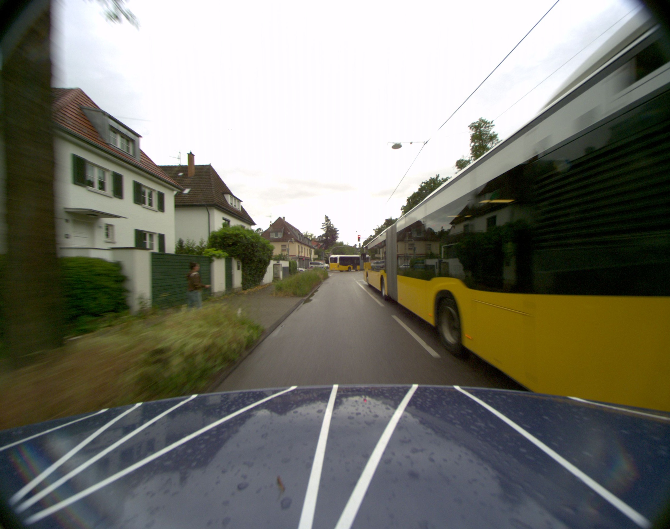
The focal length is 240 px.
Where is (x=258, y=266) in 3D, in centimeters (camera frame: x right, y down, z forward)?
(-475, -3, 1431)

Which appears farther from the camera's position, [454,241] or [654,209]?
[454,241]

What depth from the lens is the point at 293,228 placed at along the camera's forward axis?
6151 cm

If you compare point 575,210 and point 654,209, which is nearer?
point 654,209

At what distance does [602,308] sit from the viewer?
58.0 inches

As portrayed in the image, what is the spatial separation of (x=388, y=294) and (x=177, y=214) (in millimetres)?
22115

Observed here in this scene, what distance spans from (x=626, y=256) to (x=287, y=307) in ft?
28.4

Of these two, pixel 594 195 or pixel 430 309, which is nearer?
pixel 594 195

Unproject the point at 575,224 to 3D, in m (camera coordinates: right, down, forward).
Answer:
(1.83, -0.33, 1.81)

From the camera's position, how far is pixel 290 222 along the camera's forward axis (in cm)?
6827

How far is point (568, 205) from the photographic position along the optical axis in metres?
1.78

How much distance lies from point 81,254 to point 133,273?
646 cm

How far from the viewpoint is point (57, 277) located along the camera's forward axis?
472 cm

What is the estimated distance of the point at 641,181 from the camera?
4.42 ft

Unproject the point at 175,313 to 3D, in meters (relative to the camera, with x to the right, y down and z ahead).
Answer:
(-5.42, 1.58, 7.92)

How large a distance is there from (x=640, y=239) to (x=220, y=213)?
25695 millimetres

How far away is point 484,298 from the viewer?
278 centimetres

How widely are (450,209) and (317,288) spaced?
44.5 ft

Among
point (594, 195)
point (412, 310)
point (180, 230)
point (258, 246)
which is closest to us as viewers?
point (594, 195)

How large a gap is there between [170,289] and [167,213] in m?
11.5

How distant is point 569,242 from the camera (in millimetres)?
1881

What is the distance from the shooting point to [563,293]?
1.81 m

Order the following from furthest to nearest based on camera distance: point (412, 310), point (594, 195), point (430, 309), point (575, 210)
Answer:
point (412, 310), point (430, 309), point (575, 210), point (594, 195)
